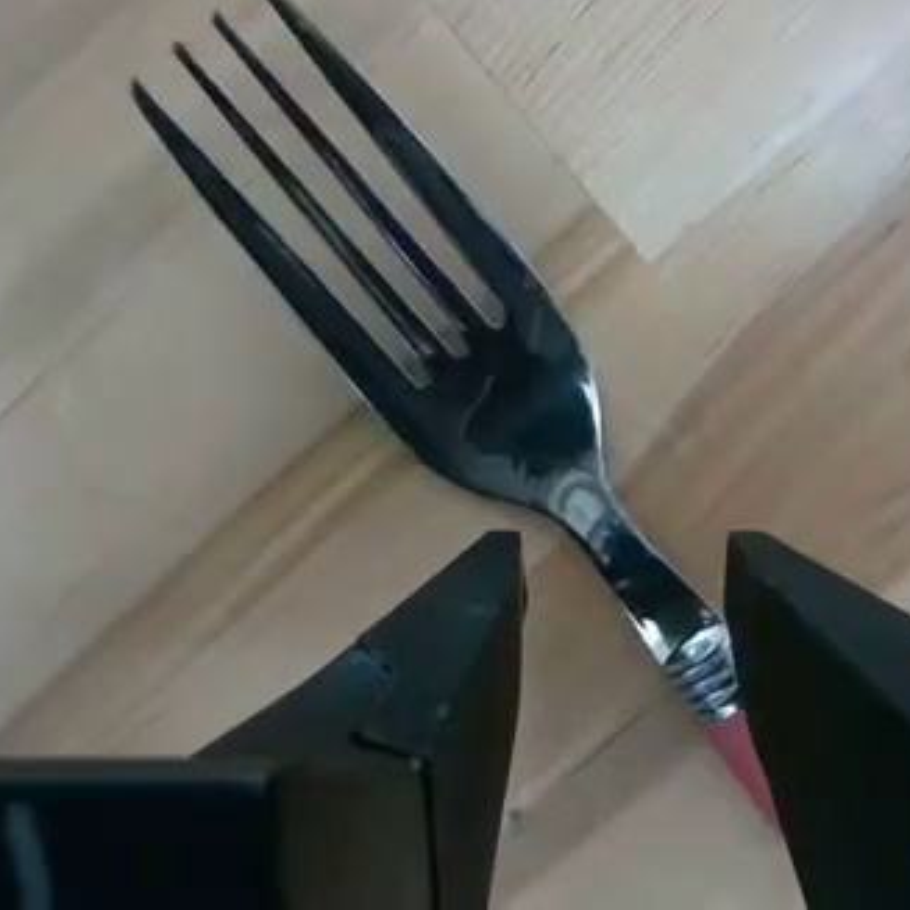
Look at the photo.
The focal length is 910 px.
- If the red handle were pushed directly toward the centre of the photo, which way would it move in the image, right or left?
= left
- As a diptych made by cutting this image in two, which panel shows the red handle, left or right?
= right
